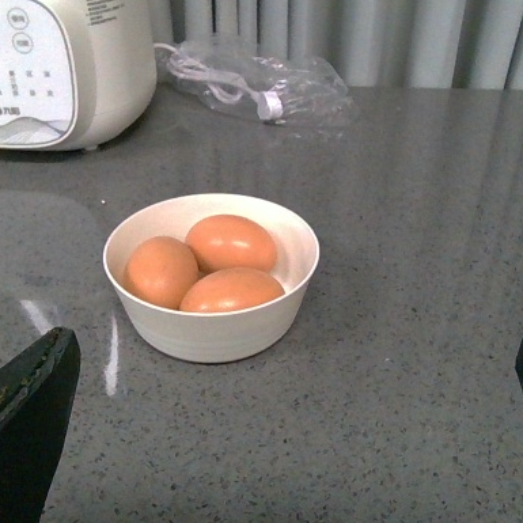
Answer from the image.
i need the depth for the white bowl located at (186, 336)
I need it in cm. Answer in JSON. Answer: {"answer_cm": 26.7}
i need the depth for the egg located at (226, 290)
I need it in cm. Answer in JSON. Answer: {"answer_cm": 27.3}
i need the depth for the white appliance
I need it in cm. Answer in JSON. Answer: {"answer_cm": 43.1}
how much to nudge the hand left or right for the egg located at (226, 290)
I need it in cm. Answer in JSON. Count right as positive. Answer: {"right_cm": -1.7}
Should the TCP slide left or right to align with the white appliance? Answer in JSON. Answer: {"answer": "left"}
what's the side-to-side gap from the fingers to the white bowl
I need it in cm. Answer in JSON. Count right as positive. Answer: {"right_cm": -3.7}
